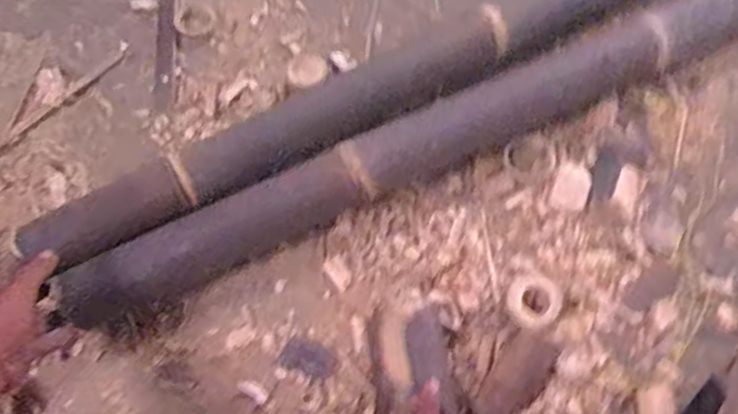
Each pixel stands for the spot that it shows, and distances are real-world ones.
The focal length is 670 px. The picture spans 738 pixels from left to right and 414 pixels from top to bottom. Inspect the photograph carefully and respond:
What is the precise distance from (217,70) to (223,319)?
309 millimetres

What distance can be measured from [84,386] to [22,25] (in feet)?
1.49

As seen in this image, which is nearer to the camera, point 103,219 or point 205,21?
point 103,219

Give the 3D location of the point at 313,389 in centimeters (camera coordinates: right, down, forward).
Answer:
(-5.9, 19.2, 70.9)

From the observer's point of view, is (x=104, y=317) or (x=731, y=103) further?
(x=731, y=103)

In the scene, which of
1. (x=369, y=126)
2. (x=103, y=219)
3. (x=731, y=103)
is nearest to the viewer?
(x=103, y=219)

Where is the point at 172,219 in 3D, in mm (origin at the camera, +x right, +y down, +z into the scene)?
(-208, 13, 713)

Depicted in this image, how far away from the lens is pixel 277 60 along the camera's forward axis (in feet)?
2.80

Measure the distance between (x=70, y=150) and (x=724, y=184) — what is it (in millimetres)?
773

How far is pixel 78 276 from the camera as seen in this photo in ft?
2.25

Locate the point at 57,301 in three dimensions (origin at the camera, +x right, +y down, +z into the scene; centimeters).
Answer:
(-31.5, 9.5, 68.1)

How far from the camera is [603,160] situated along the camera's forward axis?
81.2cm

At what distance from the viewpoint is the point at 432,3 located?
2.943 ft

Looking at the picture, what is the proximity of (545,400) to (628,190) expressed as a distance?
0.27 metres

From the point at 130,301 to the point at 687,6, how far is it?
0.73 meters

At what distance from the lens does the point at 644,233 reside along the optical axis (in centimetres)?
78.6

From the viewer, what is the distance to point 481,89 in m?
0.80

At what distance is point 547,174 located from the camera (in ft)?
2.64

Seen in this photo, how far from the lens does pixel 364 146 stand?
73.2 cm

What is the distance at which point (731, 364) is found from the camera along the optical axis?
0.74 m

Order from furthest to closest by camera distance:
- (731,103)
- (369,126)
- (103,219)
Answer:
(731,103) > (369,126) > (103,219)

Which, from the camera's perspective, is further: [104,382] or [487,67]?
[487,67]

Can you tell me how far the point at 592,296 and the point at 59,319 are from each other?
0.57 m
